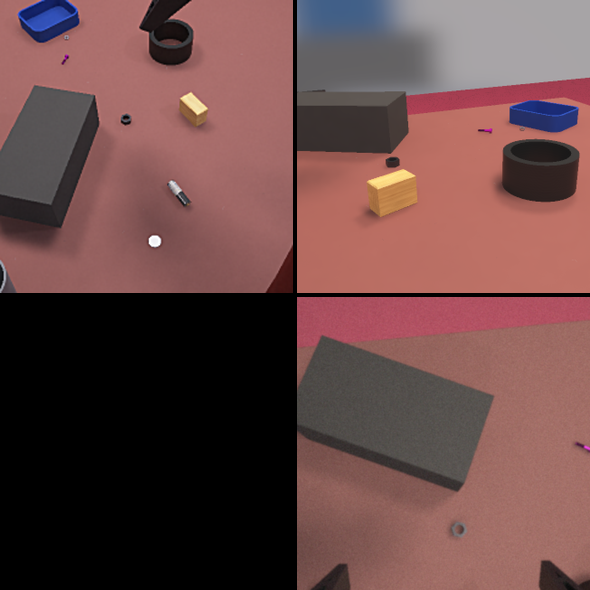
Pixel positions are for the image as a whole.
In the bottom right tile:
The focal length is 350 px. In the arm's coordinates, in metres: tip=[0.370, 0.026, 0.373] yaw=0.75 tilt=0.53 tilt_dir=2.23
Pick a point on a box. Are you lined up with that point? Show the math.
Box: pixel (389, 413)
Going straight down, the gripper lands at: (432, 551)
Gap right in the image ≈ -0.052 m
Gap up in the image ≈ 0.164 m
Image right, in the arm's axes = (cos(yaw), sin(yaw)) = (cos(0.75), sin(0.75)) = (0.732, 0.682)
Image up, in the arm's axes = (-sin(yaw), cos(yaw)) = (-0.682, 0.732)
Move = gap right * image right + gap up * image up = -0.052 * (0.732, 0.682) + 0.164 * (-0.682, 0.732) = (-0.150, 0.085) m
Target = tip + move = (0.370, 0.026) + (-0.150, 0.085) = (0.220, 0.111) m
Distance to move = sqrt((-0.150)^2 + 0.085^2) = 0.172 m
Lined up (within 0.02 m)? 0.172 >= 0.02, so no
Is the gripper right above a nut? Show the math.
Nut: pixel (464, 527)
Going straight down, the gripper lands at: (432, 551)
Gap right in the image ≈ 0.043 m
Gap up in the image ≈ 0.031 m
Image right, in the arm's axes = (cos(yaw), sin(yaw)) = (cos(0.75), sin(0.75)) = (0.732, 0.682)
Image up, in the arm's axes = (-sin(yaw), cos(yaw)) = (-0.682, 0.732)
Move = gap right * image right + gap up * image up = 0.043 * (0.732, 0.682) + 0.031 * (-0.682, 0.732) = (0.010, 0.052) m
Target = tip + move = (0.370, 0.026) + (0.010, 0.052) = (0.380, 0.078) m
Distance to move = sqrt(0.010^2 + 0.052^2) = 0.053 m
Lined up (within 0.02 m)? 0.053 >= 0.02, so no
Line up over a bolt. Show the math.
Bolt: pixel (585, 447)
Going straight down, the gripper lands at: (432, 551)
Gap right in the image ≈ 0.221 m
Gap up in the image ≈ 0.144 m
Image right, in the arm's axes = (cos(yaw), sin(yaw)) = (cos(0.75), sin(0.75)) = (0.732, 0.682)
Image up, in the arm's axes = (-sin(yaw), cos(yaw)) = (-0.682, 0.732)
Move = gap right * image right + gap up * image up = 0.221 * (0.732, 0.682) + 0.144 * (-0.682, 0.732) = (0.064, 0.256) m
Target = tip + move = (0.370, 0.026) + (0.064, 0.256) = (0.434, 0.282) m
Distance to move = sqrt(0.064^2 + 0.256^2) = 0.264 m
Lined up before the move (within 0.02 m)? 0.264 >= 0.02, so no
